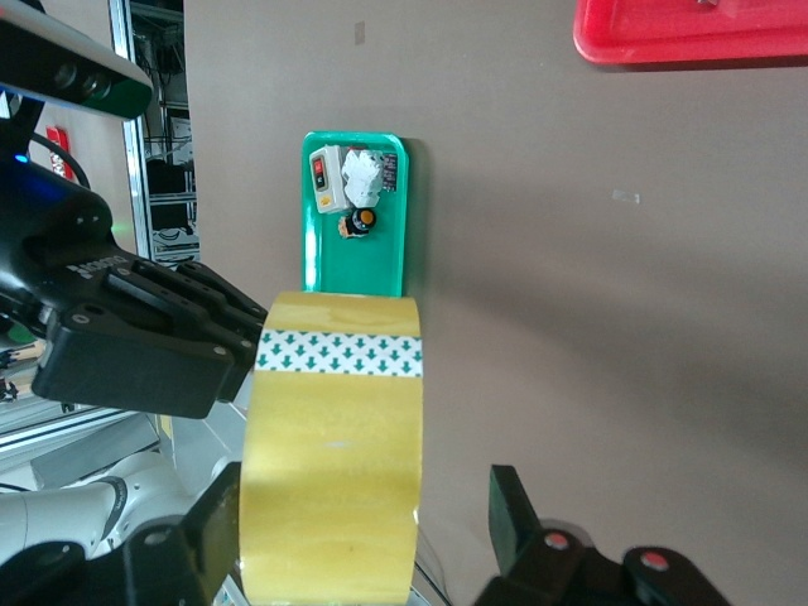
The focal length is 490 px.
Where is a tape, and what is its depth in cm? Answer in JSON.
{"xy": [335, 419], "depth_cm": 13.5}
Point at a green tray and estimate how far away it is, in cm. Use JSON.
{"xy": [357, 265], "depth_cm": 81.4}
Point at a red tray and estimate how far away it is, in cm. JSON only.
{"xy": [615, 30], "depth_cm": 45.6}
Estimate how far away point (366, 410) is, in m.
0.14
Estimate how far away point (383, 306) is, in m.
0.16
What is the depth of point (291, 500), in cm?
13.1
